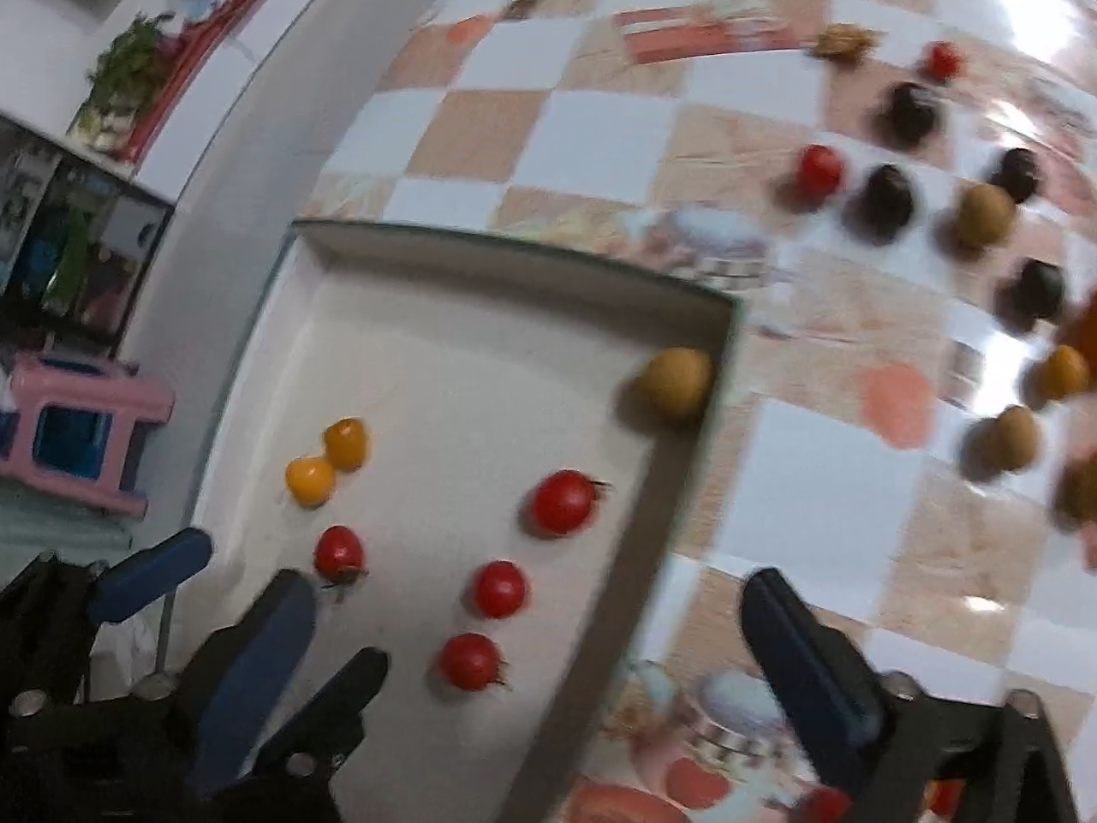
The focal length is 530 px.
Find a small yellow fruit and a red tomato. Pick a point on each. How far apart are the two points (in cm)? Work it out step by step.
Small yellow fruit: pixel (675, 381), depth ≈ 16.2 cm
Red tomato: pixel (498, 586), depth ≈ 17.3 cm
Offset in the image plane ≈ 8.9 cm
Depth offset = 17.3 - 16.2 = 1.1 cm
Straight-line distance = sqrt(offset in the image plane^2 + depth offset^2) = sqrt(8.9^2 + 1.1^2) = 9.0 cm
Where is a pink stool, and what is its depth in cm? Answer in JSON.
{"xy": [80, 408], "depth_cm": 96.9}
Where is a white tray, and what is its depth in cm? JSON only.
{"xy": [485, 358], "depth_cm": 21.2}
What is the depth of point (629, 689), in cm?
17.2
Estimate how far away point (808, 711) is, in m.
0.073
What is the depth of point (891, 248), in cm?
16.3
